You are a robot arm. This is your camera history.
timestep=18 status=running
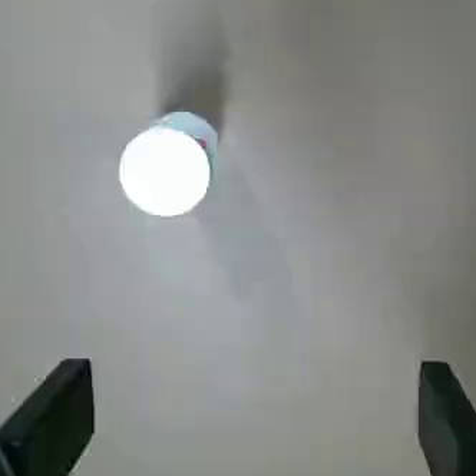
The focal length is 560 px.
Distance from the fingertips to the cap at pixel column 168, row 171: 23 centimetres.
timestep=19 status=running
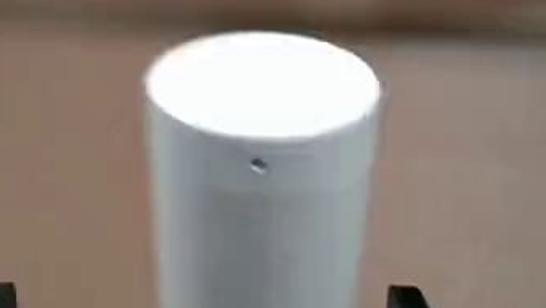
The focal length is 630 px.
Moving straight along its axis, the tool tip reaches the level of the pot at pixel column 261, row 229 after 1 centimetre.
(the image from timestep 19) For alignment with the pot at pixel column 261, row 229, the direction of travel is right.
